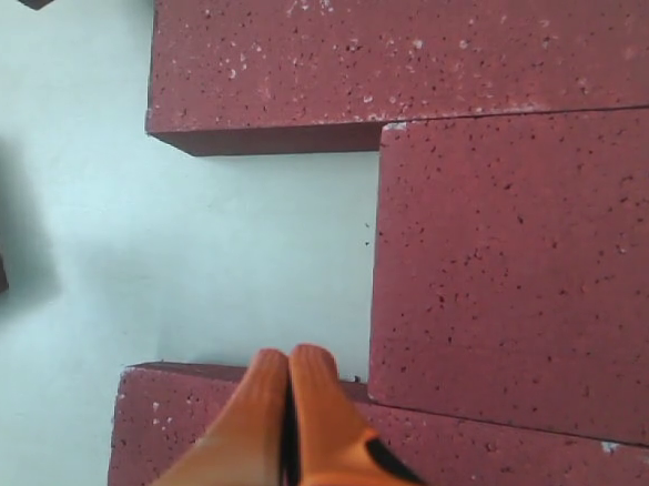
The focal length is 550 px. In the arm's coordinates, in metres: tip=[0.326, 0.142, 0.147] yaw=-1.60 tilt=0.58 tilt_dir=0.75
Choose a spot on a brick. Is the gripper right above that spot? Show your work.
Brick: at (525, 479)
Spot straight below the gripper: (401, 334)
Error right in the picture ≈ 0.045 m
Error up in the picture ≈ -0.049 m
Picture right, in the arm's axes = (cos(yaw), sin(yaw)) = (cos(-1.60), sin(-1.60)) = (-0.029, -1.000)
Picture up, in the arm's axes = (-sin(yaw), cos(yaw)) = (1.000, -0.029)
Move = error right × picture right + error up × picture up = 0.045 × (-0.029, -1.000) + (-0.049) × (1.000, -0.029) = (-0.050, -0.044) m
Goal = tip + move = (0.326, 0.142) + (-0.050, -0.044) = (0.276, 0.098) m
Length of the move = √((-0.050)² + (-0.044)²) = 0.067 m
Lined up (within 0.02 m)? 0.067 ≥ 0.02, so no
